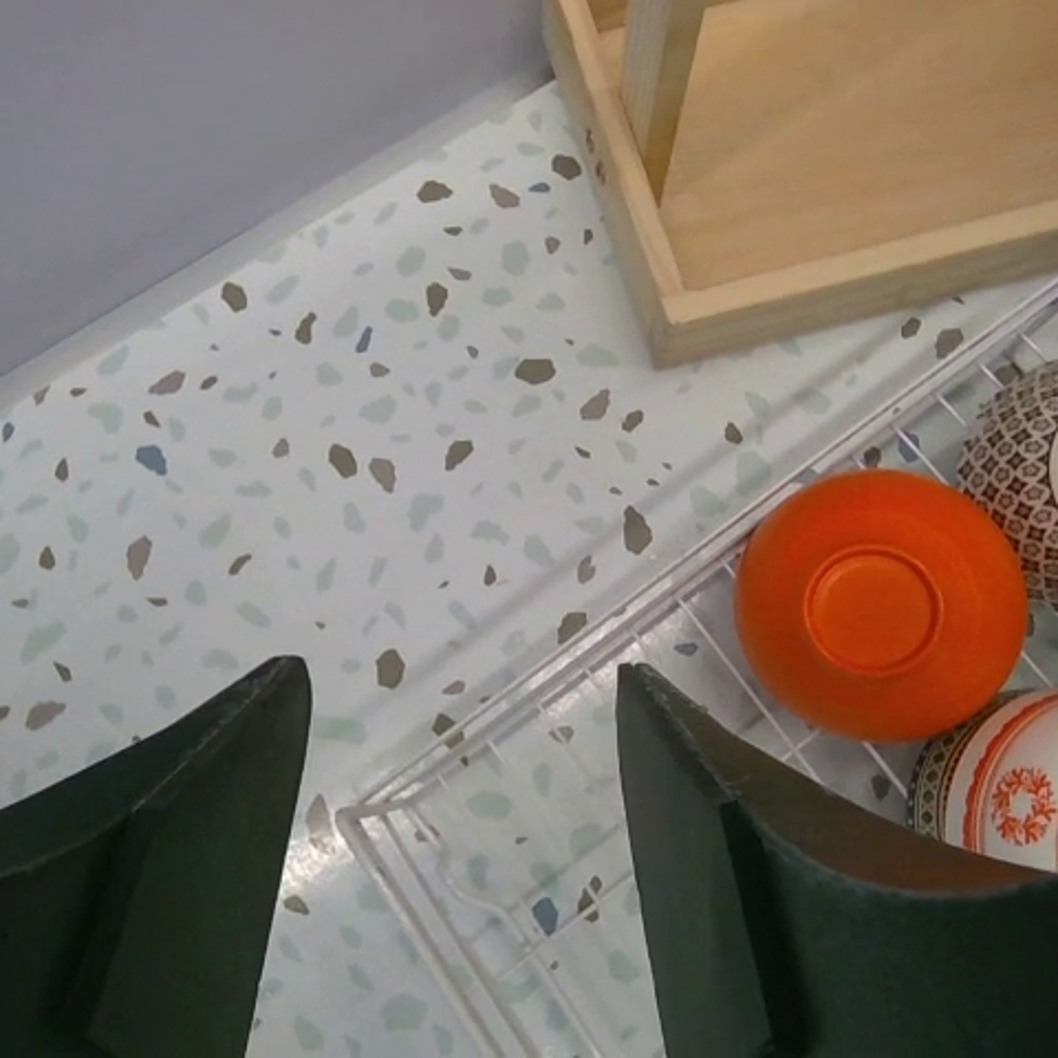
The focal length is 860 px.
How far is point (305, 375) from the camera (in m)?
0.465
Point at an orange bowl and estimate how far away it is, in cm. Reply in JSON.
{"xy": [882, 594], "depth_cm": 30.7}
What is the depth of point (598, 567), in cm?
43.1
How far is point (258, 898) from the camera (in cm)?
11.9
